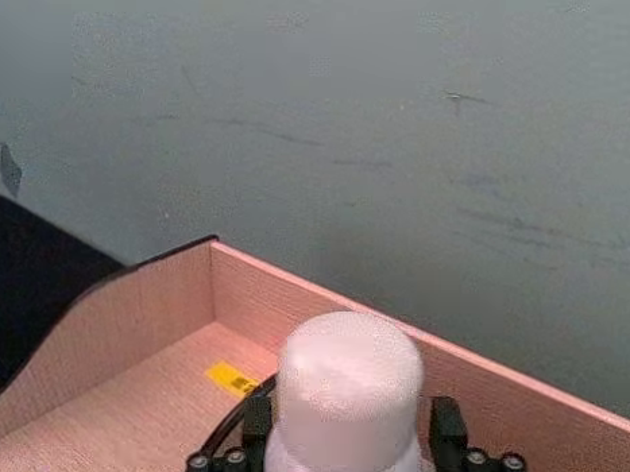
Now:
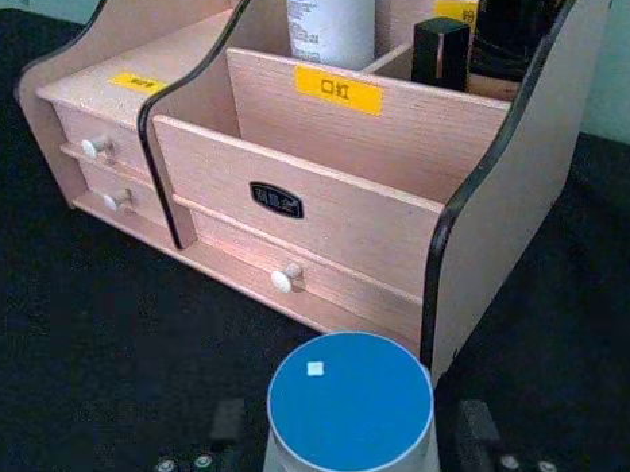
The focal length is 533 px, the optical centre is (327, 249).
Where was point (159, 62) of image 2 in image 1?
[89, 453]
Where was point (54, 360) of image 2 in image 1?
out of view
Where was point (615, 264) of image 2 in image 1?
out of view
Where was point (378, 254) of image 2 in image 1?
out of view
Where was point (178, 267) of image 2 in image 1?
out of view
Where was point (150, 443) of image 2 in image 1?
out of view
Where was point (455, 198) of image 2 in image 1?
out of view
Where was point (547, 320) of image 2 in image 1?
out of view
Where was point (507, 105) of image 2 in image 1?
out of view
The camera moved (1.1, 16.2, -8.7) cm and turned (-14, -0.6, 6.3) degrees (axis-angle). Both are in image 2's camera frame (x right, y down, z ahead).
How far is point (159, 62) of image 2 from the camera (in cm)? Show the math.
In image 1: (89, 453)
Lens distortion: small
Without the rotation = (89, 453) rotated by (14, 0.6, -6.3) degrees = (126, 336)
Parallax in y = 336 − 62 = 274 px
Pixels from centre = 336 − 249 = 87 px
Depth = (focal length × move down − pixels from centre × move ahead) / parallax = (533 × 16.2 − 87 × (-8.7)) / 274 = (8634.6 − (-756.9)) / 274 = 9391.5 / 274 = 34.3 cm
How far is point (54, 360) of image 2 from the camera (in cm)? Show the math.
In image 1: out of view, so can't triangulate
Depth by eye ≈ 26.4 cm
